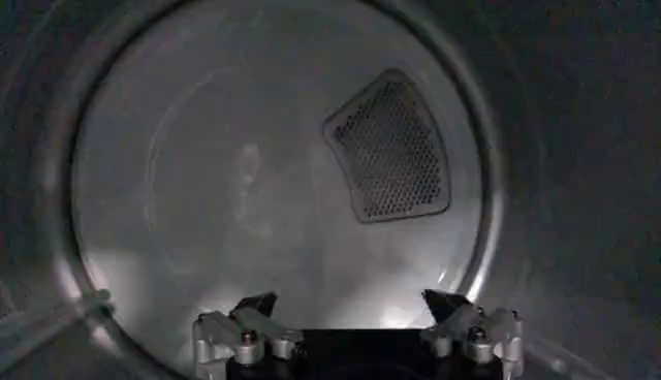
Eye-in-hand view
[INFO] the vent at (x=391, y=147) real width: 16.9 centimetres
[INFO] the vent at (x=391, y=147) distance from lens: 55.5 centimetres
